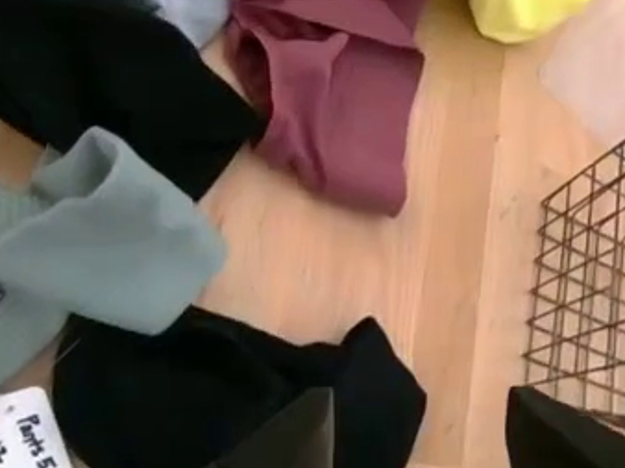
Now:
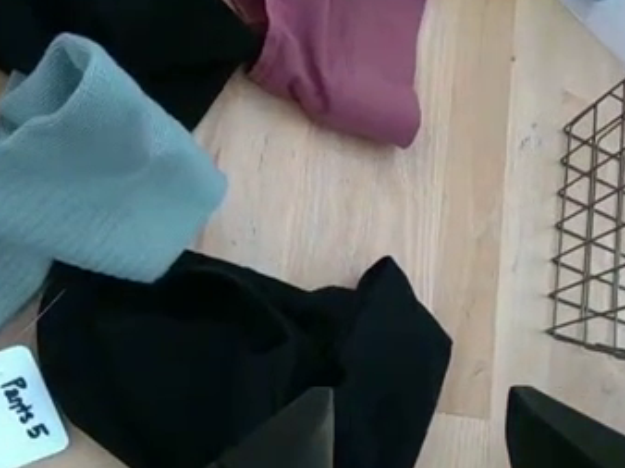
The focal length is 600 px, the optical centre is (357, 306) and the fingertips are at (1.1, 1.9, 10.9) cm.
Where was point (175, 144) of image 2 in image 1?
[185, 219]
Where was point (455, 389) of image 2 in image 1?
[429, 441]
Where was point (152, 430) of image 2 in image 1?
[149, 466]
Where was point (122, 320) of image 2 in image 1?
[129, 368]
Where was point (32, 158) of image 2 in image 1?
[64, 228]
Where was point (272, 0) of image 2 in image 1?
[277, 87]
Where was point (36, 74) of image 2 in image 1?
[69, 157]
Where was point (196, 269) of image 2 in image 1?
[197, 324]
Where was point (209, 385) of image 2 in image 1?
[202, 429]
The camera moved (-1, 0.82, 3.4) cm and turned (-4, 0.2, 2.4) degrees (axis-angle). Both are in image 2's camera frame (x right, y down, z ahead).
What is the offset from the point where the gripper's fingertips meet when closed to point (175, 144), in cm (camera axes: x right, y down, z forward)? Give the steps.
In image 1: (185, 219)
Lens distortion: small
Without the rotation = (185, 219) rotated by (4, -0.2, -2.4) degrees = (176, 183)
Disparity in y = 183 - 144 = 39 px
Pixels from centre = 183 - 306 = -123 px
Depth = (focal length * move down - pixels from centre * move ahead) / disparity = (600 * 0.82 - (-123) * 3.4) / 39 = (492 - (-418.2)) / 39 = 910.2 / 39 = 23.3 cm
Right of the camera = (x - centre x) * depth / focal length = (175 - 357) * 23.3 / 600 = -7.1 cm
Down from the camera = (y - centre y) * depth / focal length = (144 - 306) * 23.3 / 600 = -6.3 cm
Offset = (right, down, depth) - fingertips = (-7.1, -6.3, 23.3) - (1.1, 1.9, 10.9) = (-8.2, -8.2, 12.4) cm
Would closing now pinch that exact spot? no
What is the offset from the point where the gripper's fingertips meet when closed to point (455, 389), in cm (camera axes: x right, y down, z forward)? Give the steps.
In image 1: (429, 441)
Lens distortion: small
Without the rotation = (429, 441) rotated by (4, -0.2, -2.4) degrees = (431, 395)
Disparity in x = 431 - 455 = -24 px
Pixels from centre = 431 - 357 = 74 px
Depth = (focal length * move right - pixels from centre * move ahead) / disparity = (600 * (-1) - 74 * 3.4) / (-24) = (-600 - 251.6) / (-24) = -851.6 / (-24) = 35.5 cm
Right of the camera = (x - centre x) * depth / focal length = (455 - 357) * 35.5 / 600 = 5.8 cm
Down from the camera = (y - centre y) * depth / focal length = (389 - 306) * 35.5 / 600 = 4.9 cm
Offset = (right, down, depth) - fingertips = (5.8, 4.9, 35.5) - (1.1, 1.9, 10.9) = (4.7, 3.0, 24.6) cm
Would closing now pinch that exact spot? no
